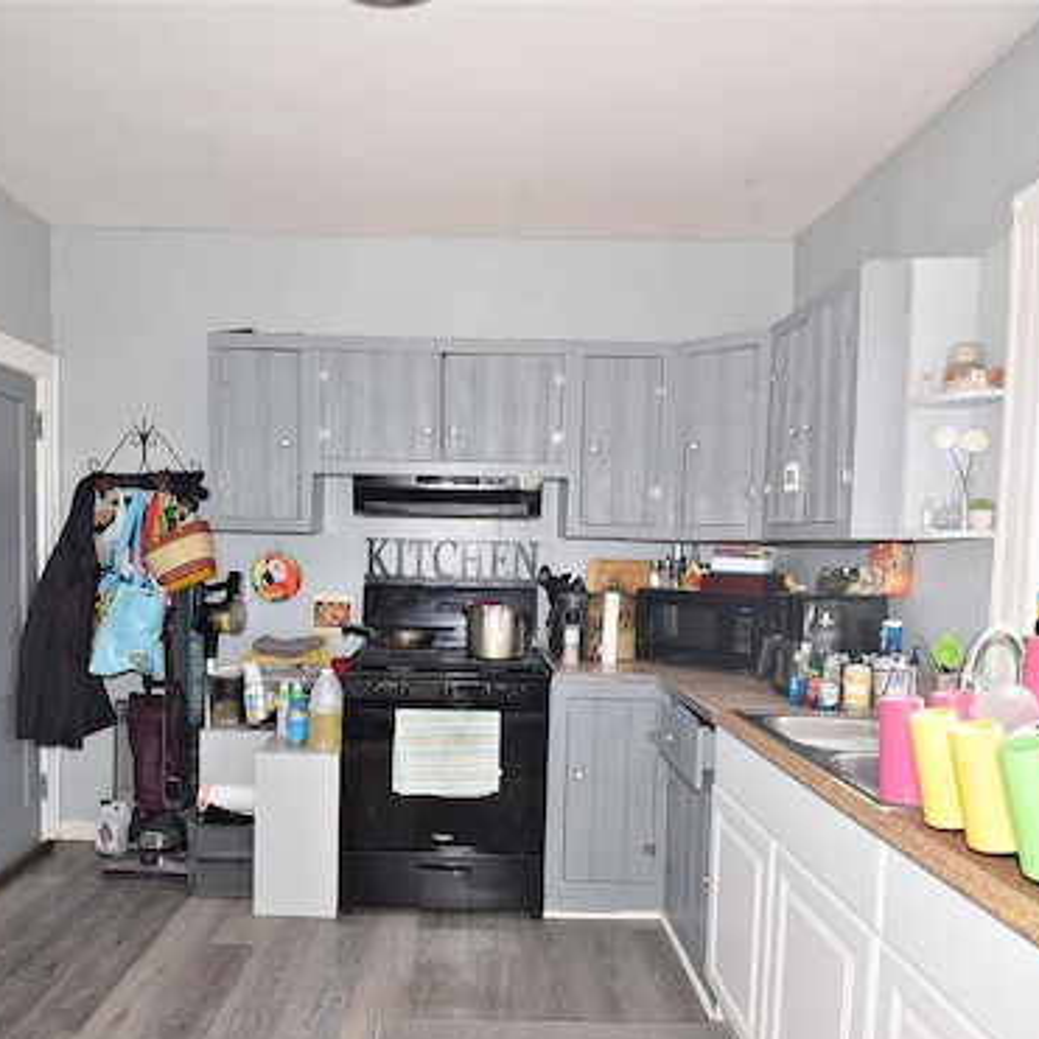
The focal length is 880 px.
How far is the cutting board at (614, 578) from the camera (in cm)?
376.6
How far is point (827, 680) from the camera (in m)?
2.507
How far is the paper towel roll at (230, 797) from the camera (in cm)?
329.1
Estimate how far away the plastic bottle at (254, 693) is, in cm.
342.4
